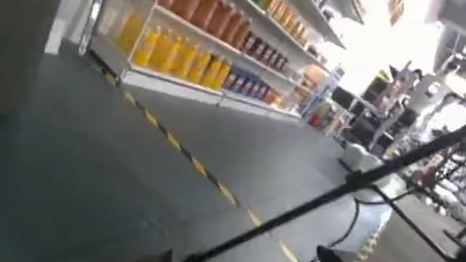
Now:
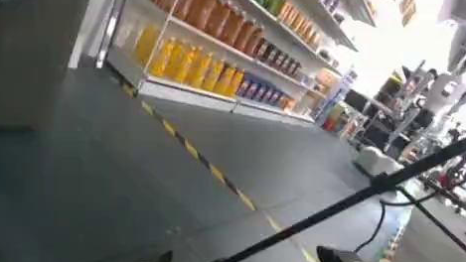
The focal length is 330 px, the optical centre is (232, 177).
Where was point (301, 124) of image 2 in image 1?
[288, 120]
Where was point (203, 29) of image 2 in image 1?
[189, 19]
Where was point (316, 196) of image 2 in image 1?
[299, 191]
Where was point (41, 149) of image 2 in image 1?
[14, 136]
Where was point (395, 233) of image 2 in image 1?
[376, 230]
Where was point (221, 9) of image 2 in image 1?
[208, 0]
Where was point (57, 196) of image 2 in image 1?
[29, 186]
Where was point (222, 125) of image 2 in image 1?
[207, 118]
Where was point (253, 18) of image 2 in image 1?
[241, 10]
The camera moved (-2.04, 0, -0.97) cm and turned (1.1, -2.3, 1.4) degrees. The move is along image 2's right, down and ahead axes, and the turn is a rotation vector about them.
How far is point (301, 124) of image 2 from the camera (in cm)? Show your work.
Same point in image 1: (288, 120)
Lens distortion: small
Corrected for the turn = (288, 120) rotated by (-1.1, 2.3, -1.4) degrees = (300, 125)
Parallax in x = 300 - 301 = -1 px, too small to triangulate
Estimated depth: about 392.4 cm
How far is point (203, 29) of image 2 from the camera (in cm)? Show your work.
Same point in image 1: (189, 19)
Lens distortion: small
Corrected for the turn = (189, 19) rotated by (-1.1, 2.3, -1.4) degrees = (199, 28)
Parallax in x = 199 - 203 = -4 px, too small to triangulate
Estimated depth: about 183.9 cm
